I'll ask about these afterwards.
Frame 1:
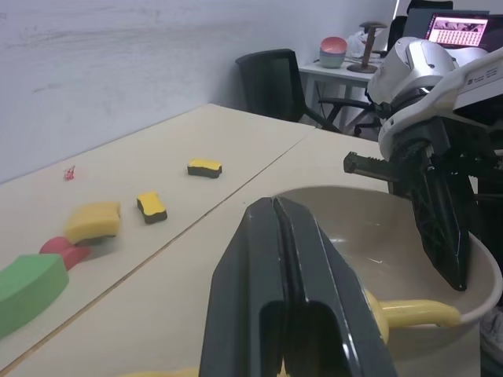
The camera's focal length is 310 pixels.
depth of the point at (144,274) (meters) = 0.33
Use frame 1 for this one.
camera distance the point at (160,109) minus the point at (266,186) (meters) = 0.30
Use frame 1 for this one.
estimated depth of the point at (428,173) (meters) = 0.20
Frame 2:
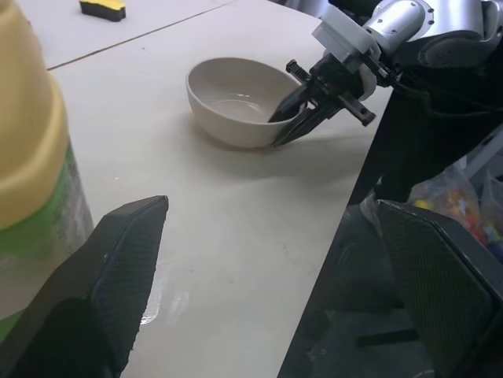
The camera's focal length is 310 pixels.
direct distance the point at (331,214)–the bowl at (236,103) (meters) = 0.18
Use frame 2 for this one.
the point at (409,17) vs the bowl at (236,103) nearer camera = point at (409,17)
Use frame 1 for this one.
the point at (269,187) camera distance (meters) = 0.50
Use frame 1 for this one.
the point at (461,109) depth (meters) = 0.17
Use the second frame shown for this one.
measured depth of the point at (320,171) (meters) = 0.33
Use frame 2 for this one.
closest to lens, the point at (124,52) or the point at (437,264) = point at (437,264)
